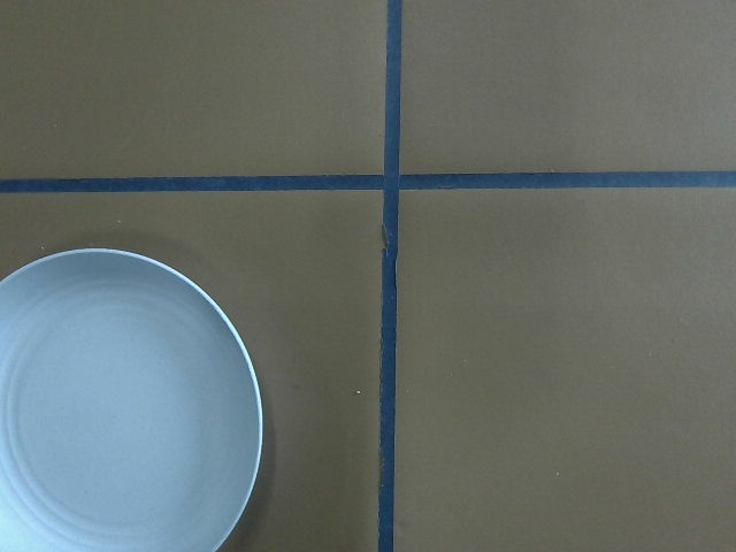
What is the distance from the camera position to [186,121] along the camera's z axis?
376mm

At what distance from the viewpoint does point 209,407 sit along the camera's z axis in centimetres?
36.3

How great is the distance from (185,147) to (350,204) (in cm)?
12.4

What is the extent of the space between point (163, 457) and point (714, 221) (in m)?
0.398

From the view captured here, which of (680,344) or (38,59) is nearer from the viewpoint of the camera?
(680,344)

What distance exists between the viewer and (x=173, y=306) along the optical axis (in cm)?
36.3

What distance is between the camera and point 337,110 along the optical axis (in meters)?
0.365

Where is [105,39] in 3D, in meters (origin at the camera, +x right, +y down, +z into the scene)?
(-0.191, -0.170, 0.383)

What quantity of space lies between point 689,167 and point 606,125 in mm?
59

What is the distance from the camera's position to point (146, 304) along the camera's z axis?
36.7cm

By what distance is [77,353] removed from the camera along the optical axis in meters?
0.373

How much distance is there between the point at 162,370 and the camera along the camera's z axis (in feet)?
1.209

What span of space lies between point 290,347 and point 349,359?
4.1 centimetres

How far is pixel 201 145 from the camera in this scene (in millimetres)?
374

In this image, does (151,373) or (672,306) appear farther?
(151,373)

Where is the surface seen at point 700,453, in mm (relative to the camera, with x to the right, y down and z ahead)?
(211, 114, 337)

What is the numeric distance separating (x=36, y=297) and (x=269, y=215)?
169mm

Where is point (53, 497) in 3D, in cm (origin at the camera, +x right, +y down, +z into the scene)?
(-22.1, 15.7, 37.1)

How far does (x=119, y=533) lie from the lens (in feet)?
1.202

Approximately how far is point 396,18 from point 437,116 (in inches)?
2.89
